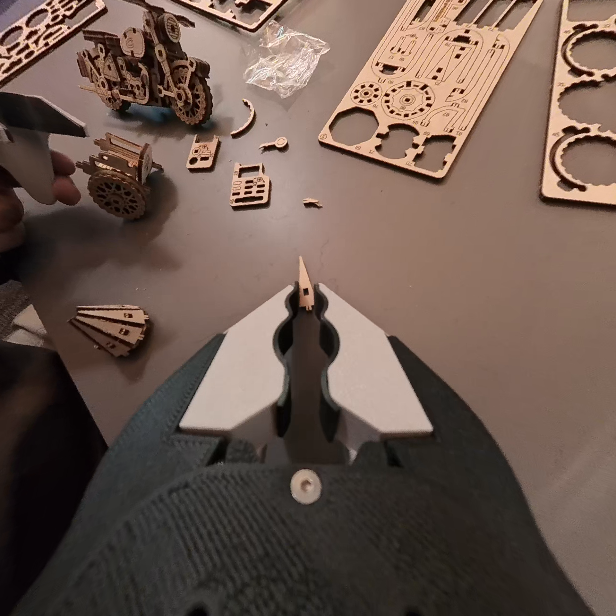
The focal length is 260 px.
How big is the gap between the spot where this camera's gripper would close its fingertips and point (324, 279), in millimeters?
12

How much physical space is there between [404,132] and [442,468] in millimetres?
197

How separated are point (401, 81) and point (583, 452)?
0.24 metres

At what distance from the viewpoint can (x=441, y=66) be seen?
7.07 inches

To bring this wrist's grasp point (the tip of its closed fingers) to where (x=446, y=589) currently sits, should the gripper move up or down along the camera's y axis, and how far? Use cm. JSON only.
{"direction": "down", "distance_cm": 5.6}

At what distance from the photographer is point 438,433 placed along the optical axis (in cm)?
6.3

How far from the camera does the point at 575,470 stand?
0.11 m

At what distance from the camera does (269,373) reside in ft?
0.26

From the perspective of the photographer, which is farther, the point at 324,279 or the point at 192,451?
the point at 324,279

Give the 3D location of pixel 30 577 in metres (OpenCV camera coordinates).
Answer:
(-0.163, 0.159, 0.152)

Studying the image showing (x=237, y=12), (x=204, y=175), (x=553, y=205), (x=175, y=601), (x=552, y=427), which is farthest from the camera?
(x=237, y=12)

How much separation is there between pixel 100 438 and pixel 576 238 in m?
0.30

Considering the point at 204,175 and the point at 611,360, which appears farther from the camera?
the point at 204,175

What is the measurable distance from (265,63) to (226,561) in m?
0.29

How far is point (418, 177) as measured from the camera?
0.537 feet

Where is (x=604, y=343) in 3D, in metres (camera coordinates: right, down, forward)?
(0.140, 0.017, 0.123)

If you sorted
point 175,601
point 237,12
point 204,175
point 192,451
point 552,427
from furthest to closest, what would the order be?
point 237,12, point 204,175, point 552,427, point 192,451, point 175,601

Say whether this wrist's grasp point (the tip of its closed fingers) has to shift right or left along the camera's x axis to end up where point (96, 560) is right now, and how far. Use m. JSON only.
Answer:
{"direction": "left", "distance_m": 0.034}

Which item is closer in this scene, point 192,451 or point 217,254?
point 192,451

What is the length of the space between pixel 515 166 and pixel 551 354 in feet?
0.36

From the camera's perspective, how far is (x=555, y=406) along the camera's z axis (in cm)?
12.0

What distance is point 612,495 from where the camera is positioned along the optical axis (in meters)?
0.11

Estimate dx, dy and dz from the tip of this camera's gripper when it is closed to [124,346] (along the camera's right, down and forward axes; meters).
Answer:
(-0.111, 0.037, 0.004)

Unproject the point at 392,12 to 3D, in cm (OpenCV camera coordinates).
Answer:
(6.7, -23.5, 20.5)

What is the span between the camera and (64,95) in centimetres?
25.8

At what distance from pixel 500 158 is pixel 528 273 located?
75 millimetres

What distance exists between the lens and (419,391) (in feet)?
0.24
